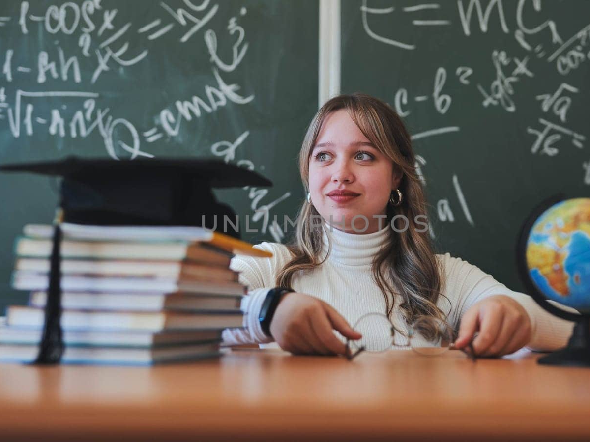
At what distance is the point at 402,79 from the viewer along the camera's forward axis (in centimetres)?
230

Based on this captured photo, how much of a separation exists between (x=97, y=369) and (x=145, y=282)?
0.10 metres

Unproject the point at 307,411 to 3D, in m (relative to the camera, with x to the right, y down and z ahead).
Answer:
(0.01, 0.12, 0.42)

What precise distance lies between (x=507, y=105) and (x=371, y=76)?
1.60 ft

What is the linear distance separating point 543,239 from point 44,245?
0.61 meters

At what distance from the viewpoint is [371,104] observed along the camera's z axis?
1.92 metres

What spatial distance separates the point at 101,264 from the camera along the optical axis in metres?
0.72

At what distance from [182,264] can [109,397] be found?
265 millimetres

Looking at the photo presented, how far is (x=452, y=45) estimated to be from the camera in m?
2.30

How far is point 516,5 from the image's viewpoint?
2.31 metres

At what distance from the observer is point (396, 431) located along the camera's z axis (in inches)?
15.9

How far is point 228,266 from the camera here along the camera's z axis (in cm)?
89

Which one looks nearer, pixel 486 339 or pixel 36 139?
pixel 486 339

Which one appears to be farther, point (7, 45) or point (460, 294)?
point (7, 45)

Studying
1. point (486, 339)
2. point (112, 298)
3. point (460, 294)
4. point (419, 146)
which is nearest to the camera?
point (112, 298)

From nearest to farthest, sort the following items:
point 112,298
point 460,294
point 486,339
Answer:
point 112,298, point 486,339, point 460,294

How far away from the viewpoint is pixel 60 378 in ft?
1.88

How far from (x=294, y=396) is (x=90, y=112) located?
204cm

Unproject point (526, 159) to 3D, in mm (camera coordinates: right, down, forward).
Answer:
(810, -214, 2267)

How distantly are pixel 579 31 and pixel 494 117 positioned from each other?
44 centimetres

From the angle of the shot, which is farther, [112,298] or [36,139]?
[36,139]

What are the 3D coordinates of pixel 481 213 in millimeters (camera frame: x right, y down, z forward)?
(647, -25, 2256)

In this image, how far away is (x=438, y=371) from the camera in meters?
0.70
